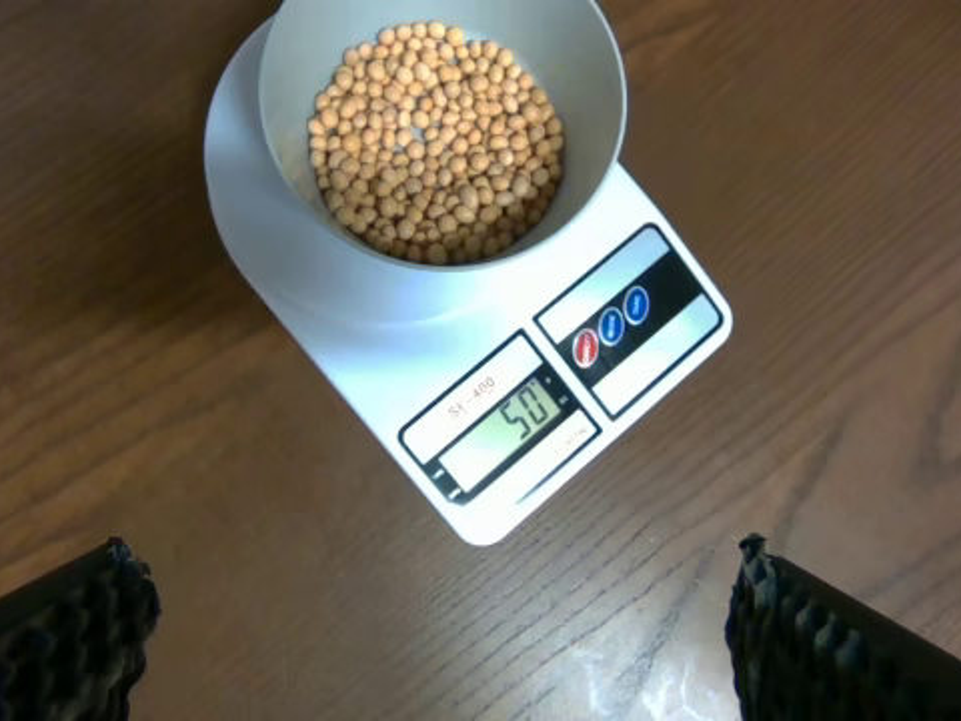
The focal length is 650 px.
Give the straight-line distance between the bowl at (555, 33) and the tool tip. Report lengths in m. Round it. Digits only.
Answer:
0.21
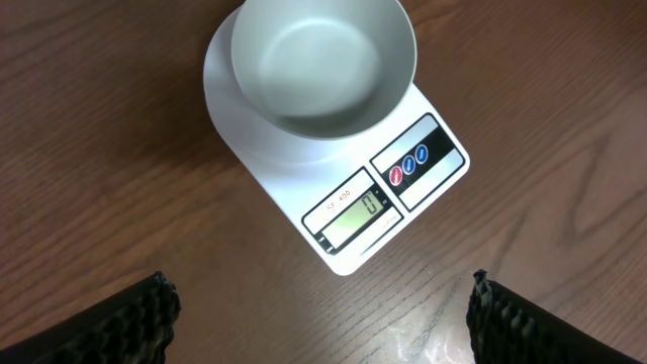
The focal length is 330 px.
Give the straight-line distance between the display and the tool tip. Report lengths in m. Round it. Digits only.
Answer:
0.18
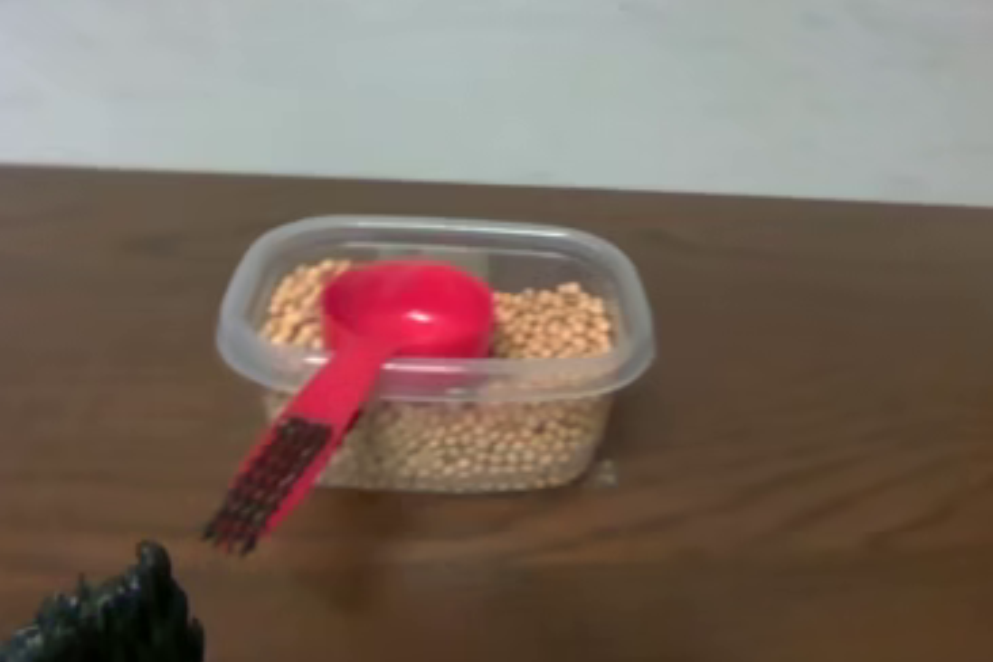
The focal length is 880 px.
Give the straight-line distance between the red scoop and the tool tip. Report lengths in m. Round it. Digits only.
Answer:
0.26
